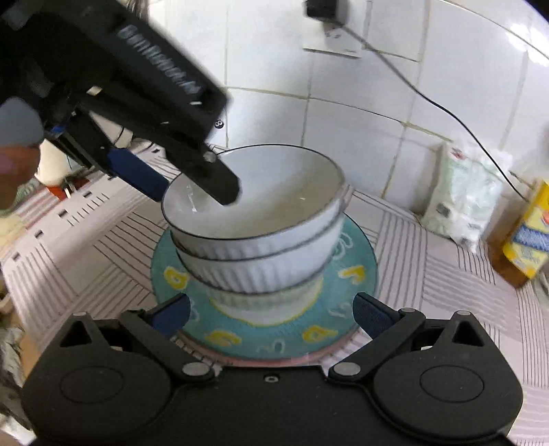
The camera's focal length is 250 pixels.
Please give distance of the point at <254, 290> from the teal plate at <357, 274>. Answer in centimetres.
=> 11.4
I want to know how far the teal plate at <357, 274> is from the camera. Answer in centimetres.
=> 22.0
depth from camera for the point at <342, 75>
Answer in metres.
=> 0.301
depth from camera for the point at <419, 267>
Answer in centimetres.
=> 27.9
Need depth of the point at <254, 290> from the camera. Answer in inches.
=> 5.7
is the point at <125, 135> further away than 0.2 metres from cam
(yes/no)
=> yes
